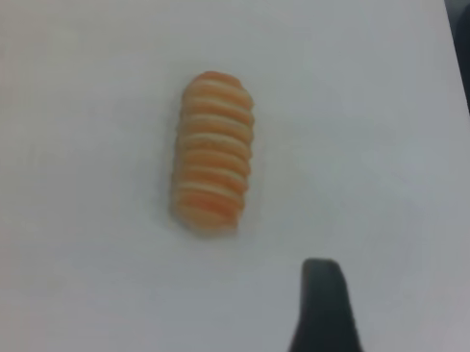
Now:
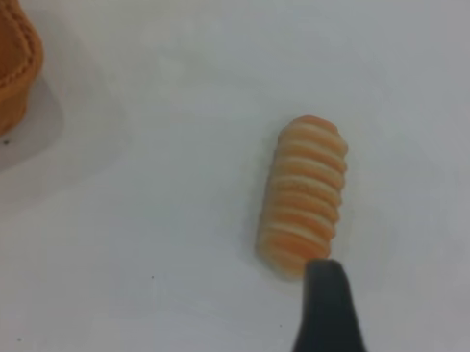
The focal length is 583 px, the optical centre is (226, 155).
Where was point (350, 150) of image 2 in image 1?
[255, 103]
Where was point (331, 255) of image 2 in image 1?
[245, 208]
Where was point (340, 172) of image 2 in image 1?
[248, 126]
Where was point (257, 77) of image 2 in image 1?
[156, 36]
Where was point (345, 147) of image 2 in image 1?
[250, 100]
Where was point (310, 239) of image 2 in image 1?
[223, 195]
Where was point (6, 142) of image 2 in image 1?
out of view
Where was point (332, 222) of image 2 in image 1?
[243, 176]
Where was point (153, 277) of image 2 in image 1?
[66, 252]
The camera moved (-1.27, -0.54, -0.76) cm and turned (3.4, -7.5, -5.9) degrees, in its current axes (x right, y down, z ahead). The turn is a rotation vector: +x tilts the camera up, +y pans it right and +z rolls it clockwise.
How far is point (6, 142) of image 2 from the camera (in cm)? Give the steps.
Same point in image 1: out of view, so can't triangulate
Depth: about 50.2 cm
